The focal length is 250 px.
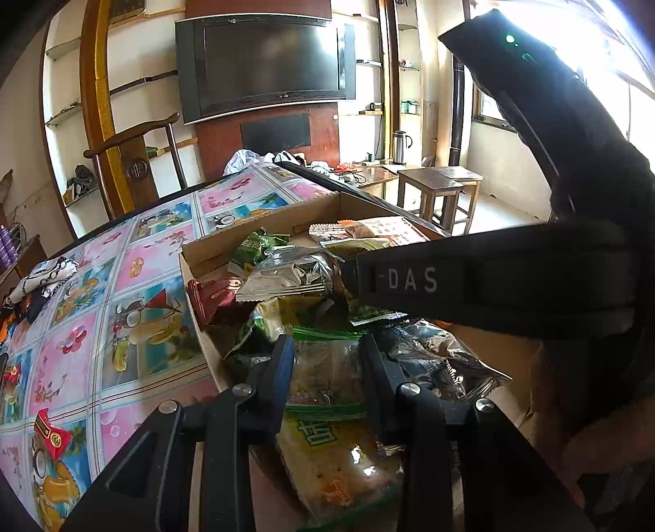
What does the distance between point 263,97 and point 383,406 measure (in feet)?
5.506

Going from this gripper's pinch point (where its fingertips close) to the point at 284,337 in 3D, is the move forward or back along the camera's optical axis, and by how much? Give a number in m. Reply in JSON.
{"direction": "back", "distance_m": 0.018}

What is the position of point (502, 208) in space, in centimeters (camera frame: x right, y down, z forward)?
(189.7, -73.1, 216.8)

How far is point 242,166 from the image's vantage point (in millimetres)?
1298

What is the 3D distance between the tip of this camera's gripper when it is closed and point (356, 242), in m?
0.073

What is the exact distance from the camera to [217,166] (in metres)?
1.387

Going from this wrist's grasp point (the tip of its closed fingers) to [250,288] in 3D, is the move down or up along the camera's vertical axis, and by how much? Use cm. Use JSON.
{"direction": "up", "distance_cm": 2.6}

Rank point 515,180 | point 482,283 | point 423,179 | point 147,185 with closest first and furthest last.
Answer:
point 482,283 < point 147,185 < point 423,179 < point 515,180

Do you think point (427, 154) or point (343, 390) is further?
point (427, 154)

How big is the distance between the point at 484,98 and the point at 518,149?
0.775 m

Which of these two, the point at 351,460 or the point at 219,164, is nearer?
the point at 351,460

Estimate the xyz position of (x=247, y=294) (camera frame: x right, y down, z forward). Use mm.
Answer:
(-54, 13, 165)

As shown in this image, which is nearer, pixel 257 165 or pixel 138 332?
pixel 138 332

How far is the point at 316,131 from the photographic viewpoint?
5.494ft

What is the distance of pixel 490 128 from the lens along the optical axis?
2049mm

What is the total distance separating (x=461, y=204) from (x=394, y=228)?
2.203 meters

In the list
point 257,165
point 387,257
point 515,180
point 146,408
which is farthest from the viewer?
point 515,180

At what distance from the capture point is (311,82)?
1337 millimetres

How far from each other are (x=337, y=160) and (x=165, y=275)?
1.945 metres

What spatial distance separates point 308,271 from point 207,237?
13.1cm

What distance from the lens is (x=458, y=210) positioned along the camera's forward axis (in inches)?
71.67

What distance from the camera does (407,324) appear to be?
0.480ft

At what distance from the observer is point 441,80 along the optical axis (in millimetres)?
1851

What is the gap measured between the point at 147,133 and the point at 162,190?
0.389 m

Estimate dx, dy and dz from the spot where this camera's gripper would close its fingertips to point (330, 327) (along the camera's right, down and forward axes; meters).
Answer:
(0.003, -0.003, 0.023)

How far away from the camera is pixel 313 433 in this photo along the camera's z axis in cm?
9.2

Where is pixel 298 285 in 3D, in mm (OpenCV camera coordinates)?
(-18, 7, 167)
